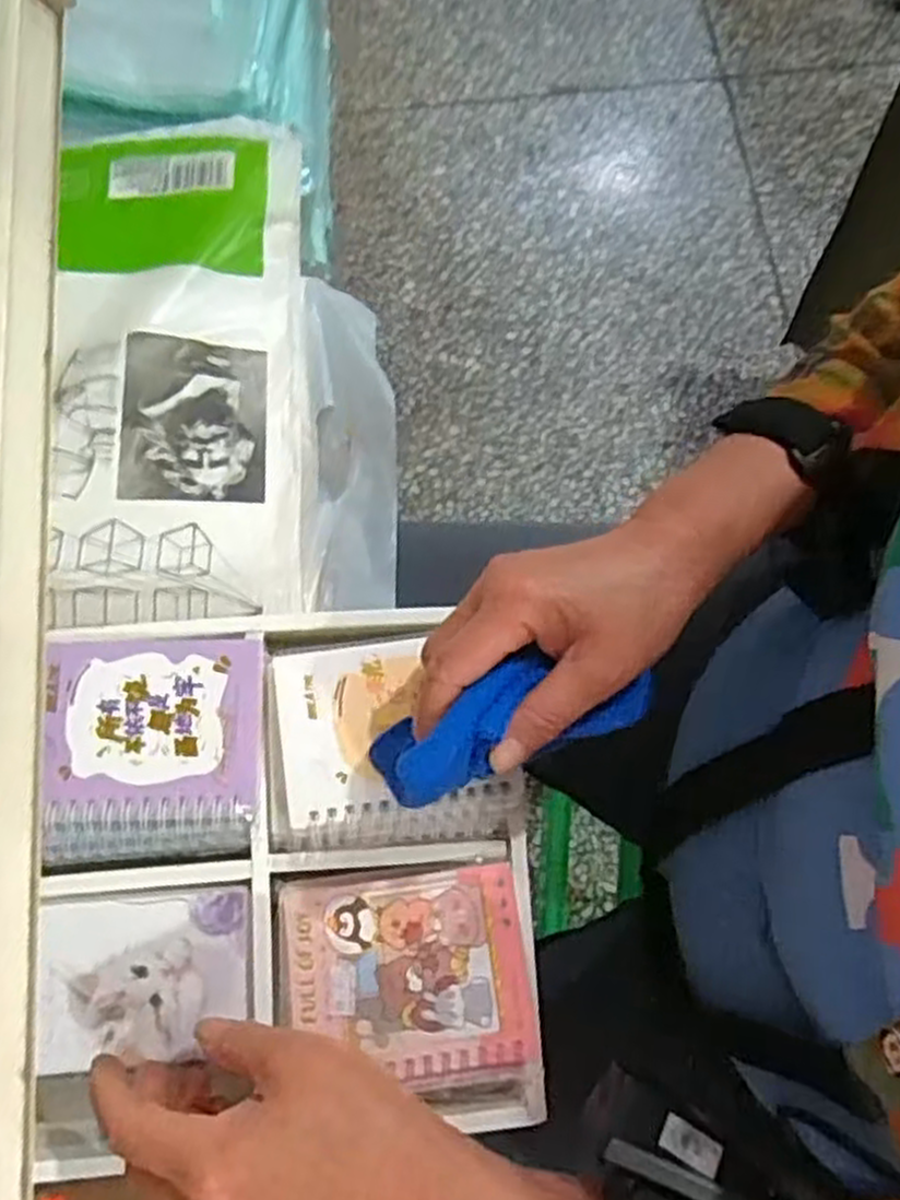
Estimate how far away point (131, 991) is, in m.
0.404
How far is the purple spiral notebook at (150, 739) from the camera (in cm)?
43.3
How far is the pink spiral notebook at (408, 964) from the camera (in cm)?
41.7
